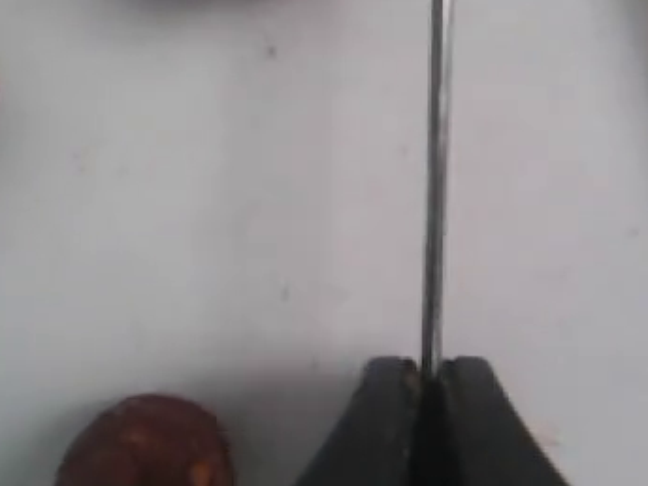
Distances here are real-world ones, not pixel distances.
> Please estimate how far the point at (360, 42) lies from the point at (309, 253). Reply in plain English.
Best guess: 3.0 cm.
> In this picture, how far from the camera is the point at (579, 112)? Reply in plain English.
Close to 12.0 cm.
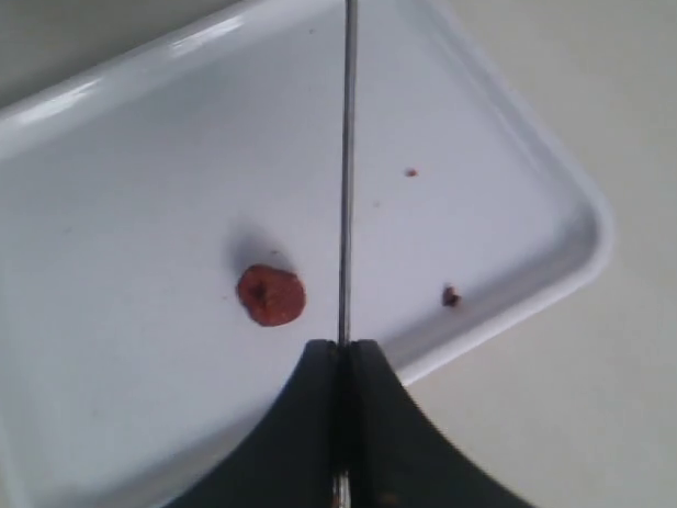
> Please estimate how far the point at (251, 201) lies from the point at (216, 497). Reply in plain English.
Best guess: 18.4 cm.
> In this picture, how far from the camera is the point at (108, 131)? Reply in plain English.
Close to 25.4 cm.
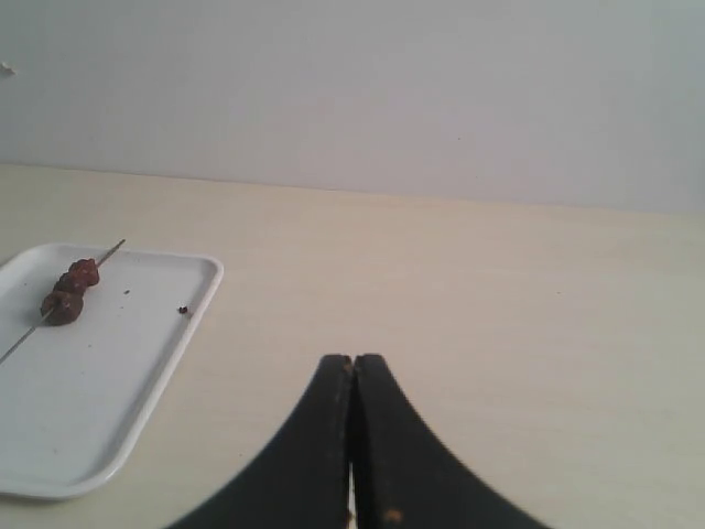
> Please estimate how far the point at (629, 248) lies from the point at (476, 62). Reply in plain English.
Best guess: 26.5 cm.
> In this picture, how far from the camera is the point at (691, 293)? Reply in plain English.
Close to 52.9 cm.
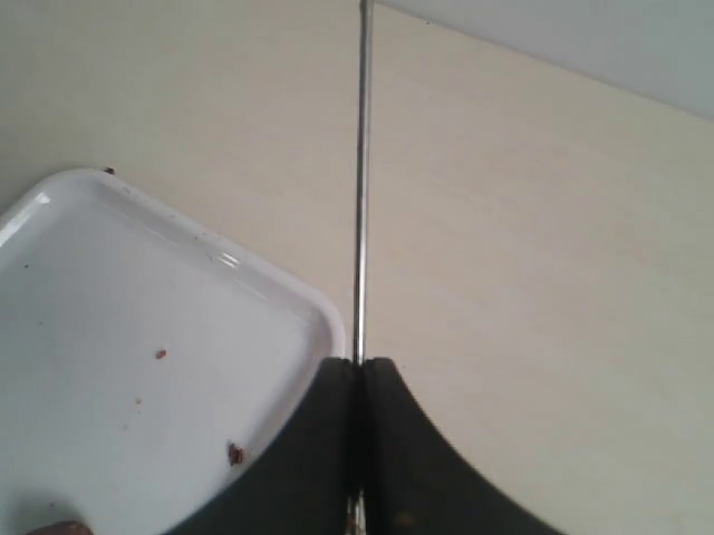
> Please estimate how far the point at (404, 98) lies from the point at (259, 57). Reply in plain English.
Best guess: 9.9 cm.
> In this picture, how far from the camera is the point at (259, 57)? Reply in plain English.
Close to 35.1 cm.
